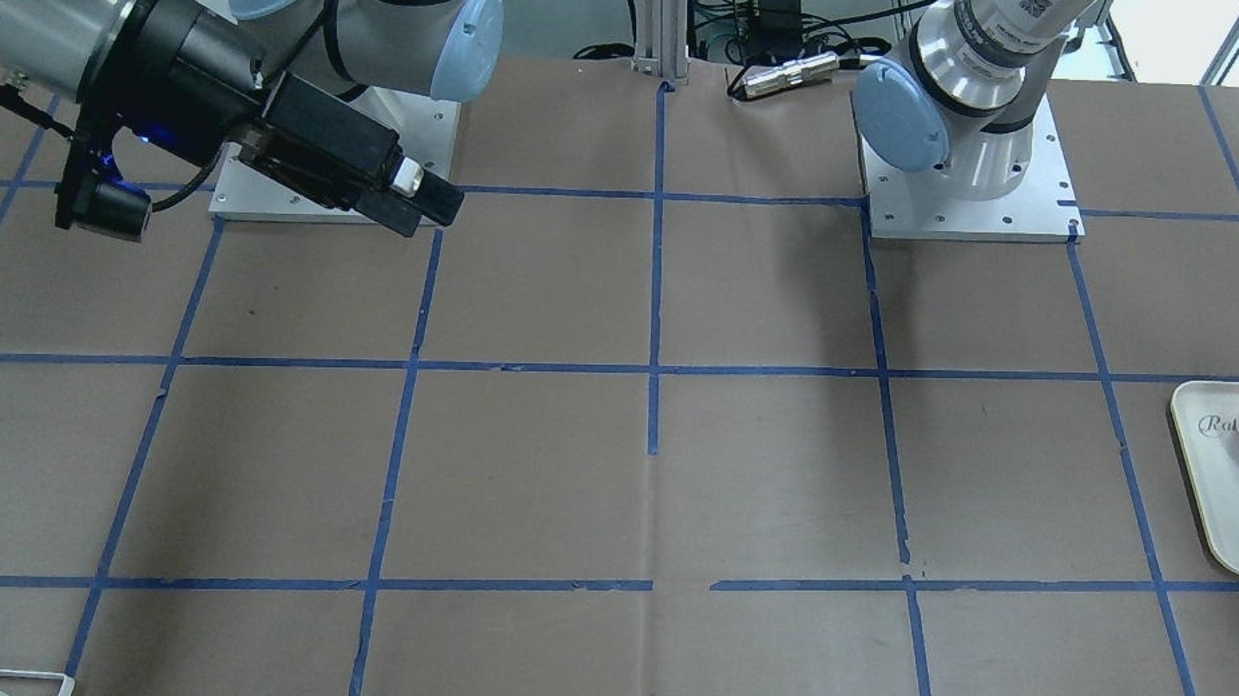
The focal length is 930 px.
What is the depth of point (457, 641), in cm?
82.0
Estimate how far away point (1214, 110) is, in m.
1.218
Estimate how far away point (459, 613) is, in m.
0.830
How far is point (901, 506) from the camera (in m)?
0.907
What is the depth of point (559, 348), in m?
0.981
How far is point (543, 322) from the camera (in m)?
0.993
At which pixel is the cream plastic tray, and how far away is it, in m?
(1219, 478), 0.936 m
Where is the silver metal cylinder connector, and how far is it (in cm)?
(815, 68), 119.6 cm
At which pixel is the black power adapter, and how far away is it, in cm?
(778, 8), 227.5 cm
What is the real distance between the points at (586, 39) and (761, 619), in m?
1.837
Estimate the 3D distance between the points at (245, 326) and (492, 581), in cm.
40.5
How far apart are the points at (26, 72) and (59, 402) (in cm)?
58.5
